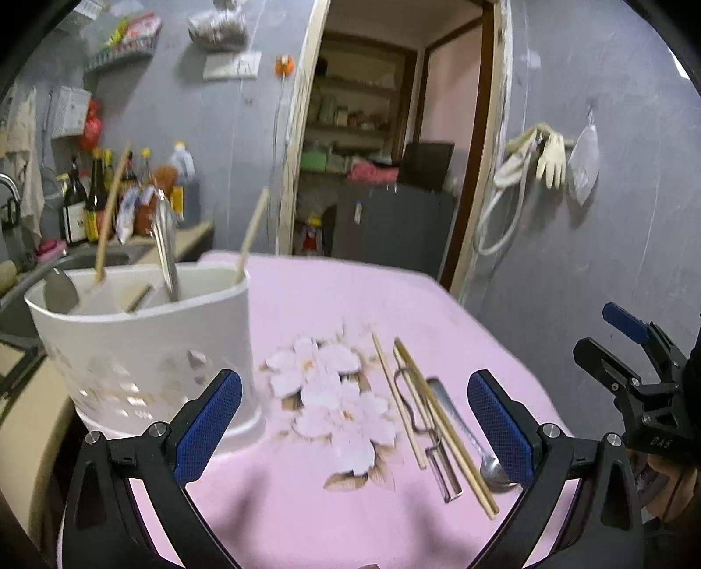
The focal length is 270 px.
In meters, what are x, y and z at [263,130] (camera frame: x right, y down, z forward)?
(-0.259, -0.480, 0.648)

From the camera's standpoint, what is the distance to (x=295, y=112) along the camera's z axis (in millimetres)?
647

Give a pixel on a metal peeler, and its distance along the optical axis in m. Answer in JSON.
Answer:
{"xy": [420, 420], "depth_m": 0.224}

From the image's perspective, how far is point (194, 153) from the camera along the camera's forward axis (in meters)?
0.62

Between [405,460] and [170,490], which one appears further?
[405,460]

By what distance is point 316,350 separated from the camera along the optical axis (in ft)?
0.96

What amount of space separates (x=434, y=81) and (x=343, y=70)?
2.366 feet

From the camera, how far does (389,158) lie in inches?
75.08

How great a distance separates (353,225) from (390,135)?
1094 millimetres

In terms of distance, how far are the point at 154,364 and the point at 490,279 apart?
3.806 ft

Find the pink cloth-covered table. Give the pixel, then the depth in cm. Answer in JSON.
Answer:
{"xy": [350, 298], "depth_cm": 41.4}

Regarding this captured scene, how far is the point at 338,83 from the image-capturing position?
1.60m

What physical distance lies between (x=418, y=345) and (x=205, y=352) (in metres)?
0.26

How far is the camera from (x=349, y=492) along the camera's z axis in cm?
15.3

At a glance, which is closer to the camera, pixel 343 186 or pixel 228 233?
pixel 228 233

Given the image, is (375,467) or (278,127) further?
(278,127)

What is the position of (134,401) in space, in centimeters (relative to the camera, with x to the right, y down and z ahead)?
(-13.9, 6.8, 12.0)

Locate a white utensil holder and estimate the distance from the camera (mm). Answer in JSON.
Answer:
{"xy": [145, 345], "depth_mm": 109}

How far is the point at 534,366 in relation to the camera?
77.5 cm

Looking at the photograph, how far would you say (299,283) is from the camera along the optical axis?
428 millimetres

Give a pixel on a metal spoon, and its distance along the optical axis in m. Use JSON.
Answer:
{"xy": [477, 442], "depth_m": 0.200}
